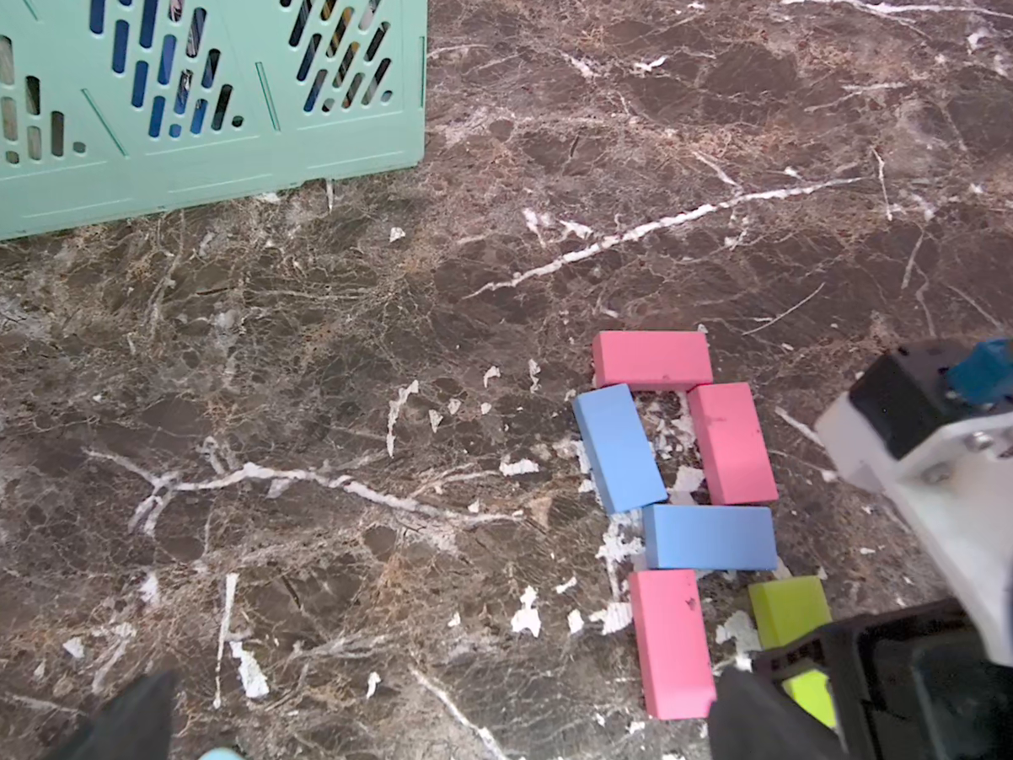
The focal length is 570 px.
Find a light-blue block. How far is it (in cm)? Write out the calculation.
Location: (625, 472)
Edges: (588, 458), (648, 439)
Apparent size = sqrt((648 - 588)^2 + (458 - 439)^2) = 63 px
Actual size: about 3.3 cm
Distance = focal length * actual size / apparent size = 570 * 3.3 / 63 = 29.9 cm
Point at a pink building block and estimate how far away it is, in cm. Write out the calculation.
Location: (676, 668)
Edges: (638, 649), (705, 639)
Apparent size = sqrt((705 - 638)^2 + (649 - 639)^2) = 68 px
Actual size: about 3.2 cm
Distance = focal length * actual size / apparent size = 570 * 3.2 / 68 = 26.8 cm
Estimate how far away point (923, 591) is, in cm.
29.1
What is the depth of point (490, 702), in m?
0.267
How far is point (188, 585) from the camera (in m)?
0.278
